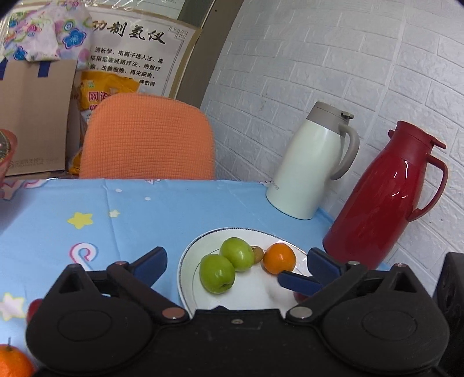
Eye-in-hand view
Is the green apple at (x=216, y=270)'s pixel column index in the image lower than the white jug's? Yes
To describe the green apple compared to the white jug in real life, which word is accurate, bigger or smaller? Smaller
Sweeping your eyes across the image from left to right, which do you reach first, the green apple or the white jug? The green apple
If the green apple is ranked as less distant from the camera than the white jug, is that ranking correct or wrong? Correct
